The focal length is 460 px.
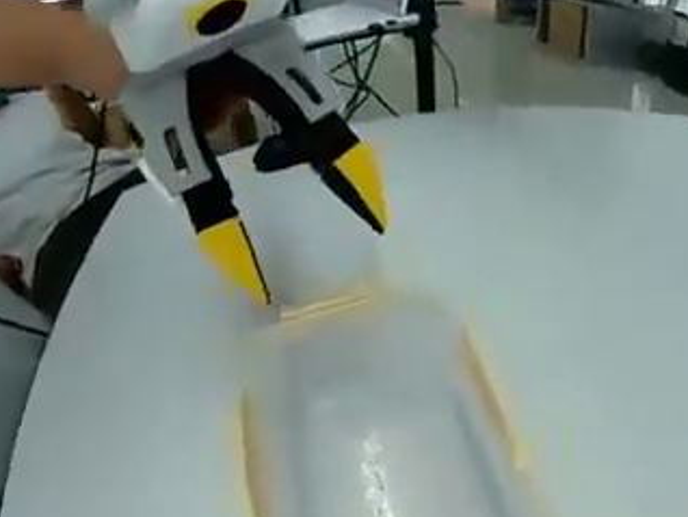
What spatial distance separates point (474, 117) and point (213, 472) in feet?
1.869

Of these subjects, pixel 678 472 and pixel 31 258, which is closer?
pixel 678 472

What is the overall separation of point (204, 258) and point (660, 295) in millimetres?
411

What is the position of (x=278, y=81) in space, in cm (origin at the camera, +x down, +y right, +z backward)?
(-9.4, -3.6, -22.5)

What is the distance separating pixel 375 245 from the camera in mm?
398

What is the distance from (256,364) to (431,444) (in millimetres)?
138

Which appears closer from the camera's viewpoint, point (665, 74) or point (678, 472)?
point (678, 472)

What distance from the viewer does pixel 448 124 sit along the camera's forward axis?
612 millimetres

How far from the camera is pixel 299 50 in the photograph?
0.226 metres

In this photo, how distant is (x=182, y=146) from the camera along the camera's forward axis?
0.213 m

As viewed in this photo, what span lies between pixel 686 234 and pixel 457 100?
105.08 inches

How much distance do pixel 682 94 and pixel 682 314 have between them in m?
4.425

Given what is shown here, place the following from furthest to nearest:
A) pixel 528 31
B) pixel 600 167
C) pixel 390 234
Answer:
pixel 528 31, pixel 600 167, pixel 390 234

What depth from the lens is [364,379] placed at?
0.284 metres

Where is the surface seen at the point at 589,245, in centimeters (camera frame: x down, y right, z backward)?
(-2.2, 21.2, -36.3)

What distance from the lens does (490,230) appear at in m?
0.395

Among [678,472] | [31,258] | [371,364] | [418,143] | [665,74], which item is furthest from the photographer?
[665,74]

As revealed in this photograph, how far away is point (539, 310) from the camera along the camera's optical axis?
309 mm

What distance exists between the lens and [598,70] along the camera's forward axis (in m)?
3.584

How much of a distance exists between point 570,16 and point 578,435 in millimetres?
4628

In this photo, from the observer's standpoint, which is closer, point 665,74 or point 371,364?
point 371,364

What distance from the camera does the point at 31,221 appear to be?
82.2cm

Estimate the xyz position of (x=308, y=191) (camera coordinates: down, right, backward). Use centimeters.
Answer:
(-7.5, -4.0, -50.2)
